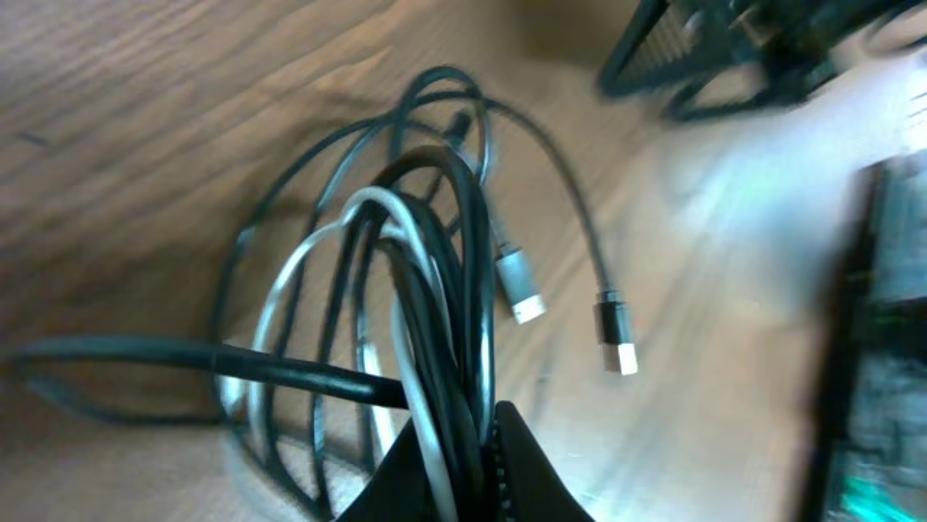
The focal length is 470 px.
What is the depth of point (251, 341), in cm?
21.2
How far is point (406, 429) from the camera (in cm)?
7.9
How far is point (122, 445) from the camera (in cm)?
18.4
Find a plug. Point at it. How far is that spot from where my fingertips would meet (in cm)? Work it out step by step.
Where the fingertips would meet: at (461, 428), depth ≈ 9.5 cm
Plug: at (613, 318), depth ≈ 28.8 cm
Forward = object depth - fingertip depth = 28.8 - 9.5 = 19.3 cm
Right of the fingertips ≈ 9.1 cm
Down from the fingertips ≈ 0.1 cm
Total distance = √(forward² + right² + down²) = √(19.3² + 9.1² + 0.1²) = 21.3 cm
